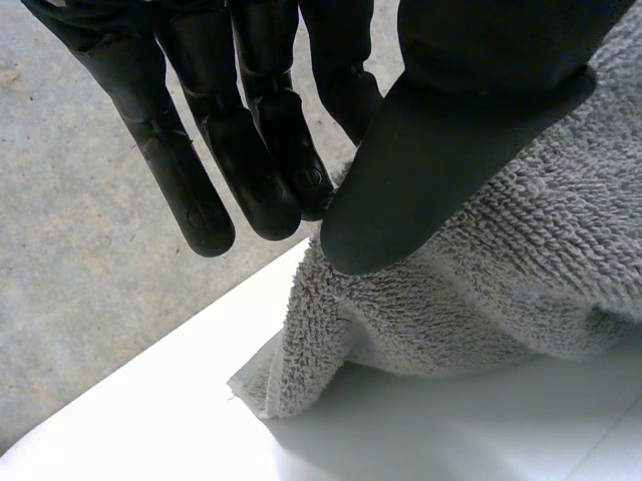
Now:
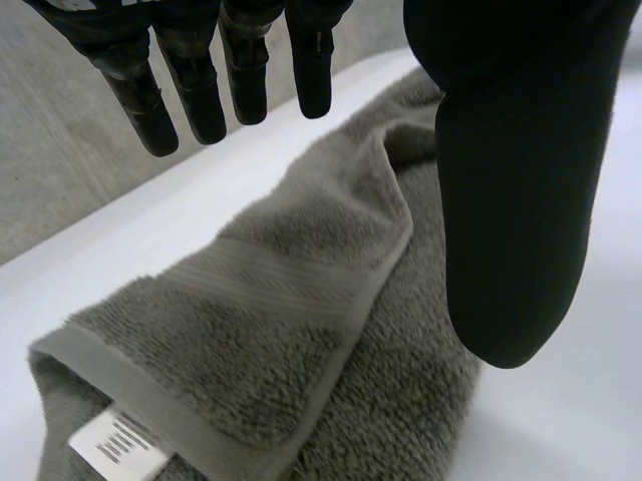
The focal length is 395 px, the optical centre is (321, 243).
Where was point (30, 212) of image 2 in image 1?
[260, 239]
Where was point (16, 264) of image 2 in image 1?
[251, 282]
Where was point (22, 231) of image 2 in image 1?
[254, 255]
